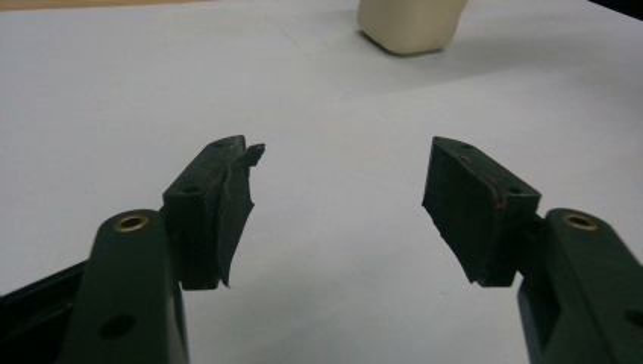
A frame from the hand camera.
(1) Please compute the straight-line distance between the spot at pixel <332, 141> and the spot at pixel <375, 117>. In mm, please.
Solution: 46 mm
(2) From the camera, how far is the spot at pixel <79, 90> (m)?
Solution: 0.232 m
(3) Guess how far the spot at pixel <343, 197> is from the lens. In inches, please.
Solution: 7.3 in
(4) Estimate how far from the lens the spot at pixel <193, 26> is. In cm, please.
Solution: 32.3 cm
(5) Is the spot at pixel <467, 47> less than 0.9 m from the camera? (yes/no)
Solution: yes
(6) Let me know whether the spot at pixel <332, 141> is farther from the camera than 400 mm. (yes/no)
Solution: no
